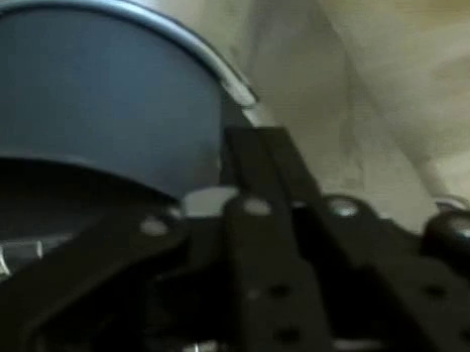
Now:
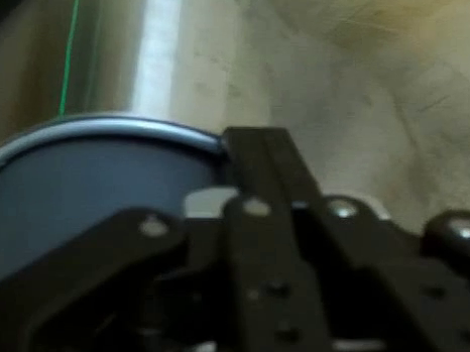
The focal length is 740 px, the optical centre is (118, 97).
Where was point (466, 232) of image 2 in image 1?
on the gripper
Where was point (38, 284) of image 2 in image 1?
on the gripper
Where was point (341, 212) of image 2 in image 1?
on the gripper
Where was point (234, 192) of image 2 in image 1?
on the gripper
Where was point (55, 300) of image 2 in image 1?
on the gripper
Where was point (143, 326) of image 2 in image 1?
on the gripper
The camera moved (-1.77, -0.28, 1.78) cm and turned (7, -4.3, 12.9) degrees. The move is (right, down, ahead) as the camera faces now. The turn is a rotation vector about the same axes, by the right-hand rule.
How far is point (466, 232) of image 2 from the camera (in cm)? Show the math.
Same point in image 1: it moves with the camera, so can't triangulate
Depth by eye ~ 11.8 cm
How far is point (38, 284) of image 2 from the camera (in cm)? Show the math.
Same point in image 1: it moves with the camera, so can't triangulate
Depth by eye ~ 10.5 cm
